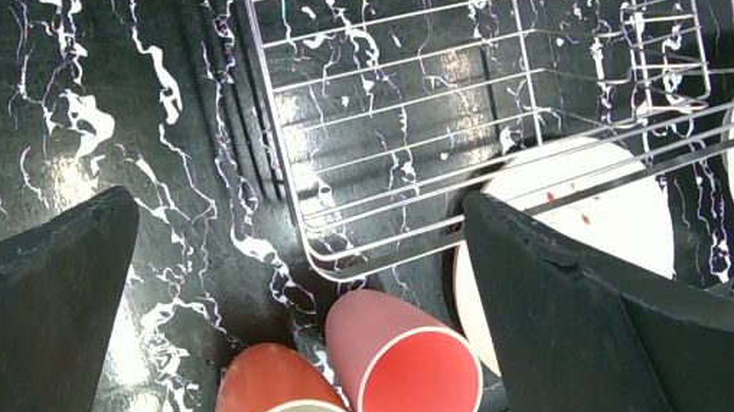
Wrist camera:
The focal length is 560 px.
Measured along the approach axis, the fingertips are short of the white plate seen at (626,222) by 16 cm.
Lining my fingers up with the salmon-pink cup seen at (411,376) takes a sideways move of 7 cm to the right.
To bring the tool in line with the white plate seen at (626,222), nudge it right.
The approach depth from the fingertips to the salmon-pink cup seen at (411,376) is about 3 cm.
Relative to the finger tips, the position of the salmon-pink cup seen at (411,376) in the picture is lower.
